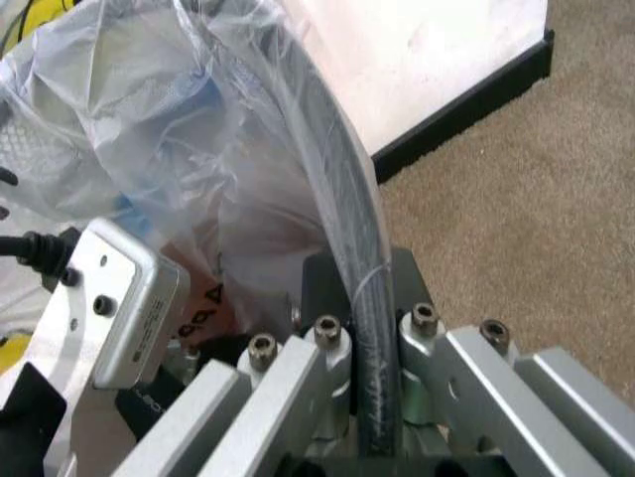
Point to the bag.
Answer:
(149,129)

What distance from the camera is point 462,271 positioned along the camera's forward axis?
0.423 meters

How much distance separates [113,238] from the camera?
0.425 feet

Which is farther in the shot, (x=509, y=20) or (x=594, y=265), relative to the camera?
(x=509, y=20)

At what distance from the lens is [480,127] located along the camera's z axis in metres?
0.494

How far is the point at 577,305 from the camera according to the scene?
35.1cm

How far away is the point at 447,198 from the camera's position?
473 millimetres

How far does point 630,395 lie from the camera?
0.998 feet

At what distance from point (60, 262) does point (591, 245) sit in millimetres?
489

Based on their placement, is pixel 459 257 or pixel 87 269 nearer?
pixel 87 269

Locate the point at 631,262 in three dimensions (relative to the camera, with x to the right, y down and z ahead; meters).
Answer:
(0.345, 0.017, 0.345)

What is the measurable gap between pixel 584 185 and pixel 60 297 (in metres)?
0.522

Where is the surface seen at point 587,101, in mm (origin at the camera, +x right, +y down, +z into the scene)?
(379, -145, 439)

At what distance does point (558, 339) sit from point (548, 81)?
0.995 feet

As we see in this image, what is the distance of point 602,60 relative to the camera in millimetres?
454

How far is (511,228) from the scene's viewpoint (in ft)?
1.366

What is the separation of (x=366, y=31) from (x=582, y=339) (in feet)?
1.146

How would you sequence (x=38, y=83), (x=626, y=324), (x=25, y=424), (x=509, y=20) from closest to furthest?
(x=25, y=424)
(x=38, y=83)
(x=626, y=324)
(x=509, y=20)
